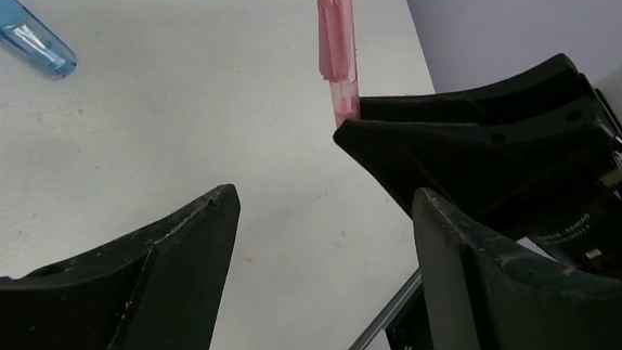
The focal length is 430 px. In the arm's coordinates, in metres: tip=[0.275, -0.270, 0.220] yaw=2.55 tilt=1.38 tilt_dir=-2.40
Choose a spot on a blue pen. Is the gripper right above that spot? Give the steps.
Blue pen: at (25, 35)
Where the gripper would land: (83, 246)
Error right in the picture ≈ -0.065 m
Error up in the picture ≈ 0.117 m
Picture right, in the arm's axes = (cos(yaw), sin(yaw)) = (cos(2.55), sin(2.55)) = (-0.830, 0.558)
Picture up, in the arm's axes = (-sin(yaw), cos(yaw)) = (-0.558, -0.830)
Move = error right × picture right + error up × picture up = -0.065 × (-0.830, 0.558) + 0.117 × (-0.558, -0.830) = (-0.011, -0.133) m
New position = tip + move = (0.275, -0.270) + (-0.011, -0.133) = (0.264, -0.403) m
Distance to move = √((-0.011)² + (-0.133)²) = 0.133 m
Lined up (within 0.02 m)? 0.133 ≥ 0.02, so no
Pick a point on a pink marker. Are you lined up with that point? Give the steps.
Pink marker: at (336, 13)
Where the gripper would land: (83, 246)
Error right in the picture ≈ 0.006 m
Error up in the picture ≈ 0.082 m
Picture right, in the arm's axes = (cos(yaw), sin(yaw)) = (cos(2.55), sin(2.55)) = (-0.830, 0.558)
Picture up, in the arm's axes = (-sin(yaw), cos(yaw)) = (-0.558, -0.830)
Move = error right × picture right + error up × picture up = 0.006 × (-0.830, 0.558) + 0.082 × (-0.558, -0.830) = (-0.051, -0.065) m
New position = tip + move = (0.275, -0.270) + (-0.051, -0.065) = (0.224, -0.335) m
Distance to move = √((-0.051)² + (-0.065)²) = 0.083 m
Lined up (within 0.02 m)? 0.083 ≥ 0.02, so no
